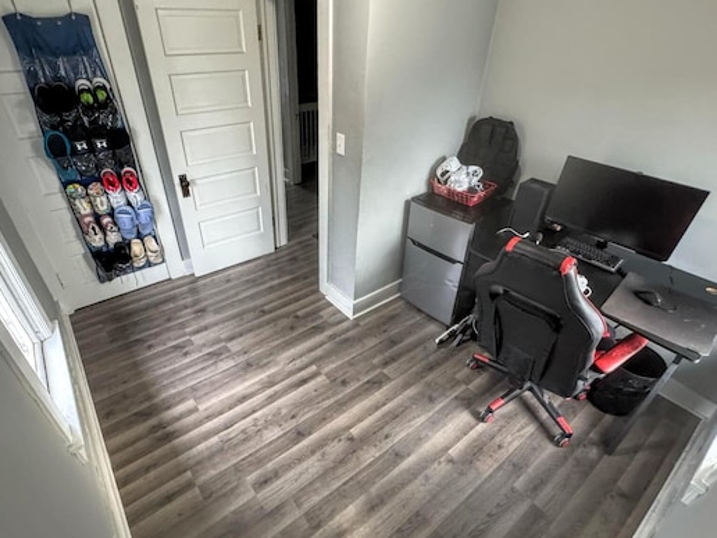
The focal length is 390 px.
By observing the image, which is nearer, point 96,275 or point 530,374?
point 530,374

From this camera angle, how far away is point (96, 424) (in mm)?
1889

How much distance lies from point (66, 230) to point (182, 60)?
4.30ft

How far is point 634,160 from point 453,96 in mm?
1064

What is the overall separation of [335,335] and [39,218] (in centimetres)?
199

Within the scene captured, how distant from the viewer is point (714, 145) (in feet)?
6.19

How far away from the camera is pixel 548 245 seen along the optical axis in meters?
2.25

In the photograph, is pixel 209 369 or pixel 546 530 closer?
pixel 546 530

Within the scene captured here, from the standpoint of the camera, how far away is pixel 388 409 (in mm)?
2132

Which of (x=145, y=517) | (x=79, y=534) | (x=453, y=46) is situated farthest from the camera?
(x=453, y=46)

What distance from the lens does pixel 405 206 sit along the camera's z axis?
8.64 ft

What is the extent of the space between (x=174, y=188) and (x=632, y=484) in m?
3.17

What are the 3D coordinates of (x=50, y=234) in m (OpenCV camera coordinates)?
(-1.96, -0.22, 2.36)

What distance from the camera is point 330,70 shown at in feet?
7.07

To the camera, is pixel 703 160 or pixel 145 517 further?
pixel 703 160

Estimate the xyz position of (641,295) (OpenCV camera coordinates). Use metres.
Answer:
(1.29, 0.12, 1.83)

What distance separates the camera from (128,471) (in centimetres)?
174

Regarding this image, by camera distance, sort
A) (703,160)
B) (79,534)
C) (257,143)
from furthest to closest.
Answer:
(257,143) > (703,160) > (79,534)

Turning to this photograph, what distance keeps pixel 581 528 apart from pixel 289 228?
10.1 feet

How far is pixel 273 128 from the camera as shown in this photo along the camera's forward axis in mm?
2959

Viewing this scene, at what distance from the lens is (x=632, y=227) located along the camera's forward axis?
6.65 ft

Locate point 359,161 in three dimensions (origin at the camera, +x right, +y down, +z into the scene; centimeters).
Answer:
(0, -61, 224)

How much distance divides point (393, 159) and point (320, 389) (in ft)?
4.73
